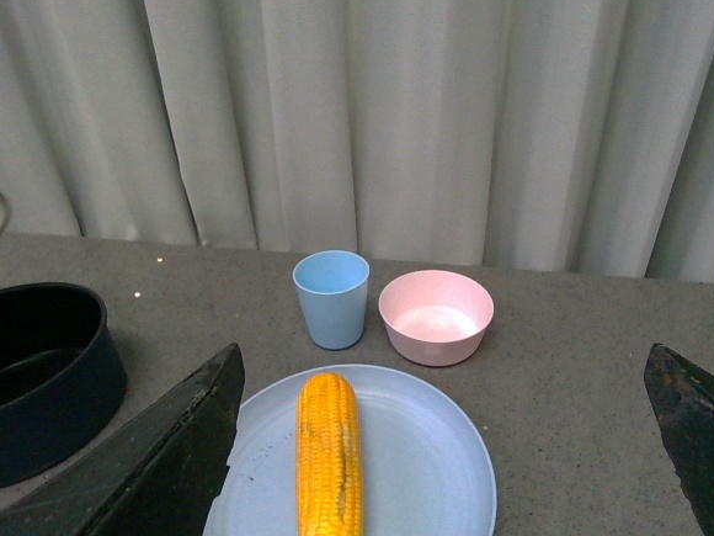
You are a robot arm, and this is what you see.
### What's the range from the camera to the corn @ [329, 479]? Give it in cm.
33.2 cm

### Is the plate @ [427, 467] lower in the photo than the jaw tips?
yes

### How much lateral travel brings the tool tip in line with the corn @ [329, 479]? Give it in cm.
left: 5.3 cm

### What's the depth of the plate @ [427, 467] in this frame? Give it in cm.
39.1 cm

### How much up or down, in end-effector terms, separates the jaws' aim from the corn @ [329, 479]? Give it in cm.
down: 23.4 cm

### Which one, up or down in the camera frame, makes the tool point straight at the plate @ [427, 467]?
down

